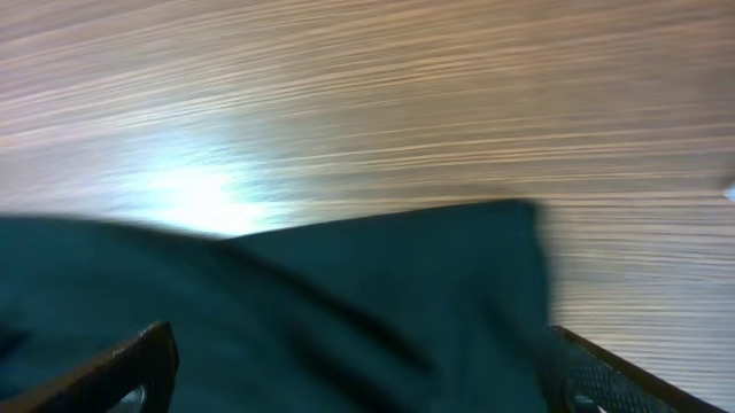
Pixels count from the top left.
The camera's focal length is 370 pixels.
- Estimate the left/right move needed to align the gripper with the fabric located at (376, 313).
- Right 0.006 m
- How far ahead of the fingertips, along the gripper's axis, is the fabric?
- 0.081 m
